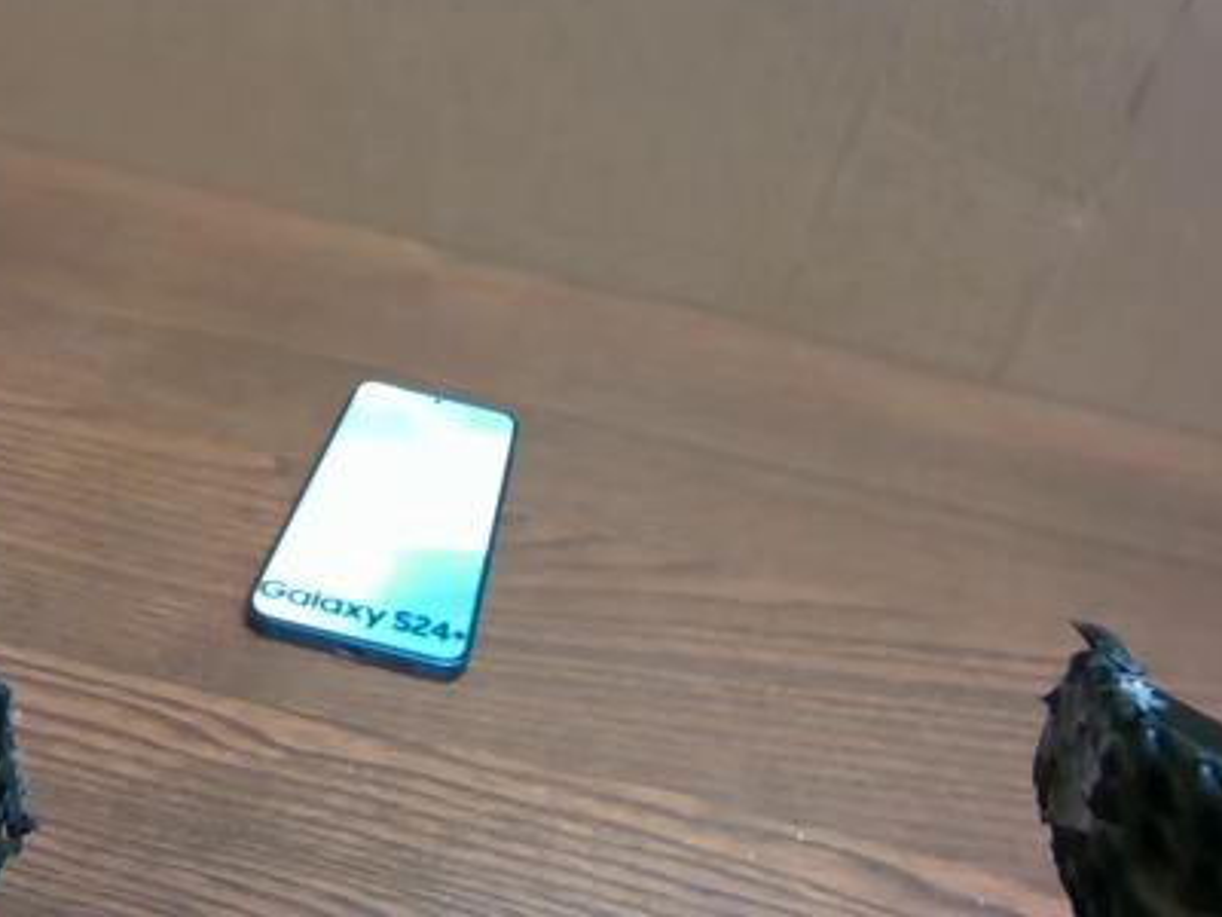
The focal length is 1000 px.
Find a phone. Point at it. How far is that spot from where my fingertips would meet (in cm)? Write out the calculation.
Where the fingertips would meet: pixel (487, 721), depth: about 9.5 cm
Phone: pixel (377, 570), depth: about 34.2 cm
Ahead = object depth - fingertip depth = 34.2 - 9.5 = 24.7 cm
Right of the fingertips: about -4.0 cm
Down from the fingertips: about 3.5 cm
Total distance = sqrt(ahead^2 + right^2 + down^2) = sqrt(24.7^2 + (-4.0)^2 + 3.5^2) = 25.3 cm
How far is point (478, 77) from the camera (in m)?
0.565
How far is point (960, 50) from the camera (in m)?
0.540
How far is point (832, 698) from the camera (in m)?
0.350
